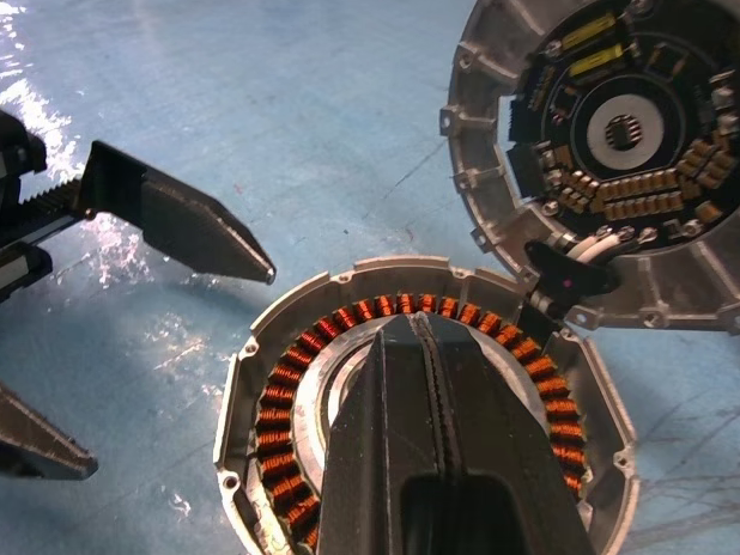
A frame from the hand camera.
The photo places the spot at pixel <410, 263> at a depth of 13.8 centimeters.
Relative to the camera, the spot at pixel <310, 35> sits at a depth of 33.7 centimeters.
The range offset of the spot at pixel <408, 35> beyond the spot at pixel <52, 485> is 20.9 centimeters.
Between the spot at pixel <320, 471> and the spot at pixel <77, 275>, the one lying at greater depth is the spot at pixel <77, 275>.
